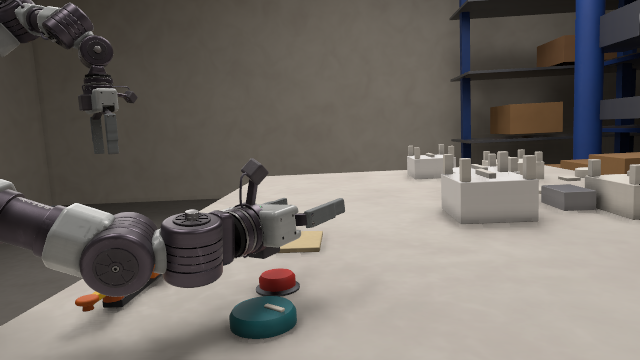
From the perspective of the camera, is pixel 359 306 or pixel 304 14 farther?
pixel 304 14

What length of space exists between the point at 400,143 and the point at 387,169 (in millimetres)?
449

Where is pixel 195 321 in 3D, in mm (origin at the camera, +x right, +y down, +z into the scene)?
(-162, 184, 559)

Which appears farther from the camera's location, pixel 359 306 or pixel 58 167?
pixel 58 167

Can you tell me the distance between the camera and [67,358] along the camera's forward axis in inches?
18.91

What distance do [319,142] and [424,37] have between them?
2232 mm

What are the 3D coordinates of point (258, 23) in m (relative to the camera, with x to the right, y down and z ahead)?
(-0.939, -2.389, 6.552)

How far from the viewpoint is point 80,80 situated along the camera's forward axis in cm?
679.8

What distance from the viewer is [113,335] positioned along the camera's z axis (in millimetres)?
531

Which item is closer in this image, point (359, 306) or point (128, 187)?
point (359, 306)

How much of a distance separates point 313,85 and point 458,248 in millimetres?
6021

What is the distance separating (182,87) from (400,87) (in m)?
3.390

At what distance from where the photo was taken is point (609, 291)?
0.588 metres

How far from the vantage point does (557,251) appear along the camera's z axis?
775 millimetres

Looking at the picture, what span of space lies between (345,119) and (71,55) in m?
4.429

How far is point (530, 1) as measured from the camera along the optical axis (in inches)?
195.84

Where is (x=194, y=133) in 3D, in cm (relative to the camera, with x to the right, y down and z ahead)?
(-199.0, -73.7, 680.5)

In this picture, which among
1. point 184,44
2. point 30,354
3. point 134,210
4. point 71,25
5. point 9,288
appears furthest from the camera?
point 184,44

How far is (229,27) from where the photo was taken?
658.2 cm

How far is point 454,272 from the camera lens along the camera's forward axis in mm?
693

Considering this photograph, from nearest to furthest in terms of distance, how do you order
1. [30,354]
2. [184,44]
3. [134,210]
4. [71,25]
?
[30,354], [71,25], [134,210], [184,44]

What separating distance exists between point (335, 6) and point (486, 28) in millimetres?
2275

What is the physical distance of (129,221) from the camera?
0.486 metres
